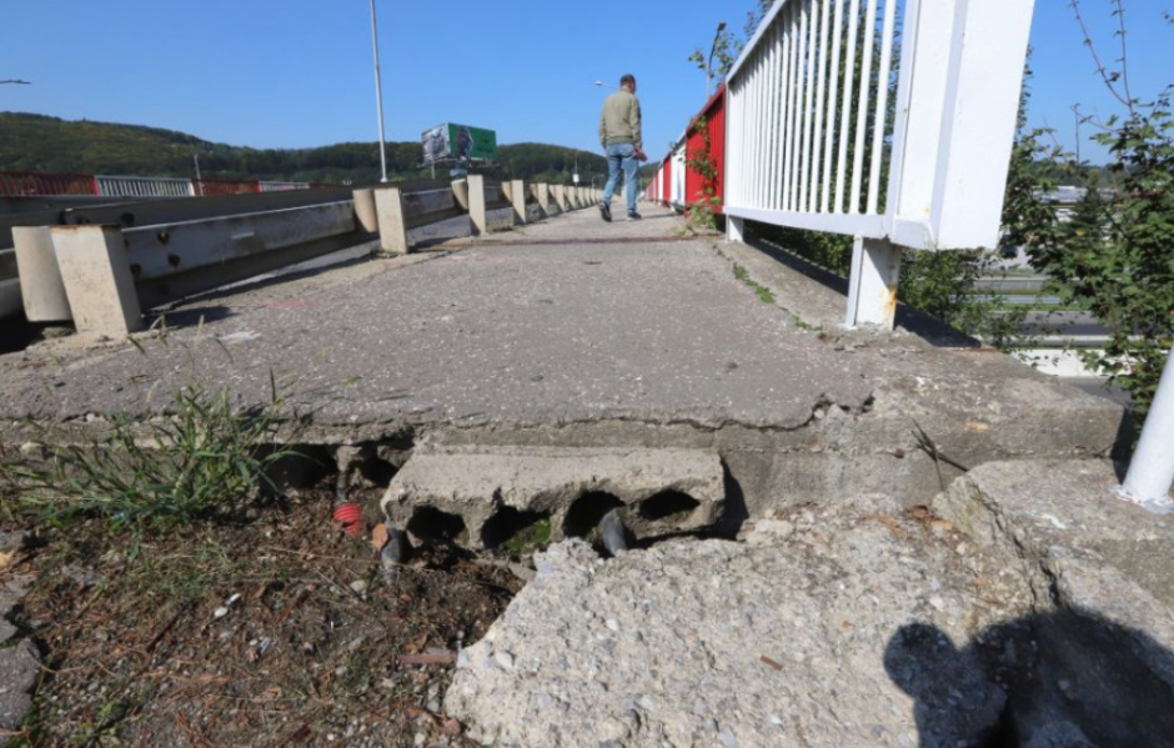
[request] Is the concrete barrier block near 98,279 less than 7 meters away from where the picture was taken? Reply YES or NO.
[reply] YES.
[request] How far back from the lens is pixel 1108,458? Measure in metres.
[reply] Looks like 2.07 meters.
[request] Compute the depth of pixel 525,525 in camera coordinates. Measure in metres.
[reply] Close to 2.06 meters.
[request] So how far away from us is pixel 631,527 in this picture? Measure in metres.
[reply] Close to 2.05 meters.
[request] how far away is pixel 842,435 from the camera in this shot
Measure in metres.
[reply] It's 2.08 meters away.
